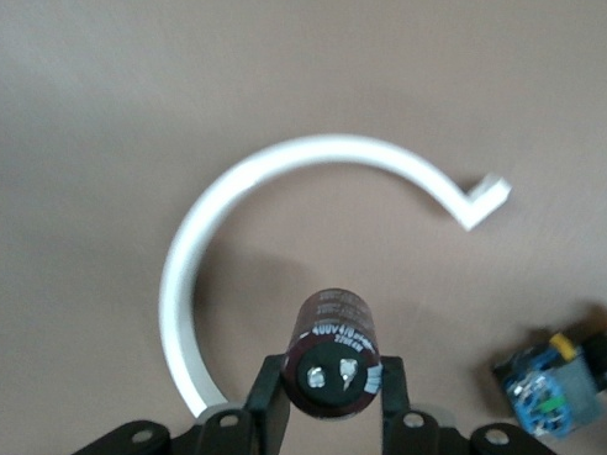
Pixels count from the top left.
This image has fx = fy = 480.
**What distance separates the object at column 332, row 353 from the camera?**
14.4 cm.

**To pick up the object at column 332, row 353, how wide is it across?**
2.9 cm.

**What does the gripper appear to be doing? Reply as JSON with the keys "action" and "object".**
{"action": "holding or grasping", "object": "dark brown cylinder with white printing"}

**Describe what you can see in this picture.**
A black gripper at the bottom of the view is at a dark brown cylinder with white printing and two metal terminals on its end. Behind it, a white curved piece with a hooked end lies on a plain greyish-beige surface. At the lower right there is a blurry electronic-looking part with blue, yellow, green and grey areas.

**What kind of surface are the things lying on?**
They are on a plain, greyish-beige surface.

